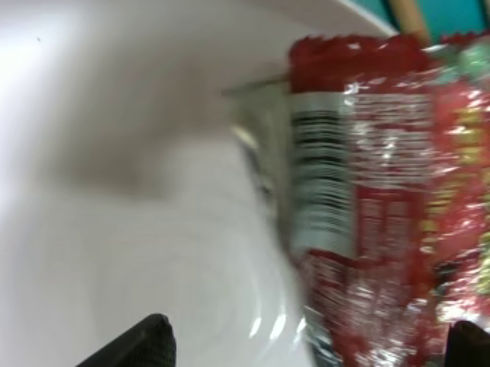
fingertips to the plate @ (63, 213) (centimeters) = 7.5
